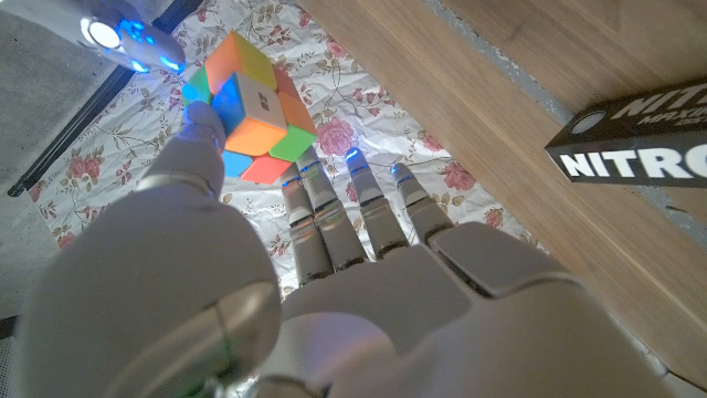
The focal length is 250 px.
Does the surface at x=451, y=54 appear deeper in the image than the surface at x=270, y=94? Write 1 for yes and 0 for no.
1
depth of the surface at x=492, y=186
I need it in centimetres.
45.2
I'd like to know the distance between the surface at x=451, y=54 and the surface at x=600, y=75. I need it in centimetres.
14.7
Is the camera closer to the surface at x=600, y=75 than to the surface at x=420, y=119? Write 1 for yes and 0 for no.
1
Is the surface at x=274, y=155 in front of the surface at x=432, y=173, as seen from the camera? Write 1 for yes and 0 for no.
1
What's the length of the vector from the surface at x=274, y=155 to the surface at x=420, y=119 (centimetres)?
42.2
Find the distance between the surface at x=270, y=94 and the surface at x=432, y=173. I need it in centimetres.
43.1
